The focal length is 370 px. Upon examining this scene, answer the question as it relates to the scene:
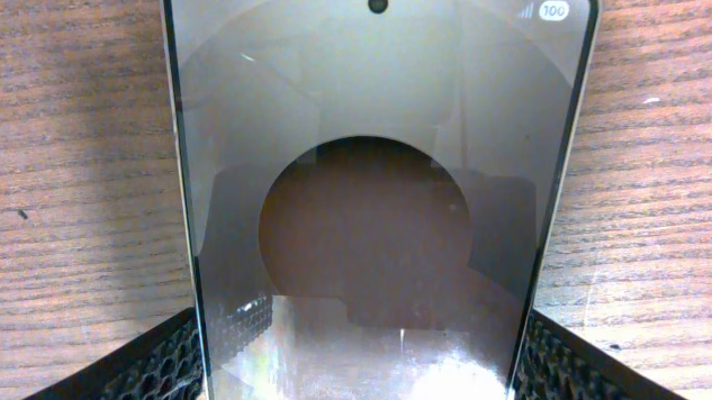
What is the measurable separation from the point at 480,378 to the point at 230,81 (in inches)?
3.90

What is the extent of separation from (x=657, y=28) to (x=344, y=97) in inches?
2.55

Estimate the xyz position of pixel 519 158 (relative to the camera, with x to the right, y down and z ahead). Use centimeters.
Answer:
(3.6, -0.9, 8.1)

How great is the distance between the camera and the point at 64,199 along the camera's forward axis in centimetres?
8.5

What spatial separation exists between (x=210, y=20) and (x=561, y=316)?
10.9 centimetres

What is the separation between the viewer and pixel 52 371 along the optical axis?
0.101 m

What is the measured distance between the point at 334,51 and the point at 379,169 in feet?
0.086

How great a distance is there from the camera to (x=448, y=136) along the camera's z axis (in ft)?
0.259

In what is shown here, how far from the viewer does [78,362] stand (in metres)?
0.100

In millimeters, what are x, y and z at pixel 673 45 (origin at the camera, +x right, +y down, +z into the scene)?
(65, -32, 74)

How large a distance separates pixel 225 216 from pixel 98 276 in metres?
0.038

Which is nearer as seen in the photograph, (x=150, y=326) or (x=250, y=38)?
(x=250, y=38)

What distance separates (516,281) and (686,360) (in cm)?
5.7

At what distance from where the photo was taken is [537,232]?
87mm

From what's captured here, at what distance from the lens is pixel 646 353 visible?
0.099 meters

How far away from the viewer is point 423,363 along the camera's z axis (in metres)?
0.099

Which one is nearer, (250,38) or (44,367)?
(250,38)

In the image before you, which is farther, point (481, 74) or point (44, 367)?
point (44, 367)

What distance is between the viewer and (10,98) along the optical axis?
0.254 feet

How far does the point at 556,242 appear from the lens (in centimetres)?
8.8

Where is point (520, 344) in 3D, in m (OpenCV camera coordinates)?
(0.042, 0.037, 0.092)
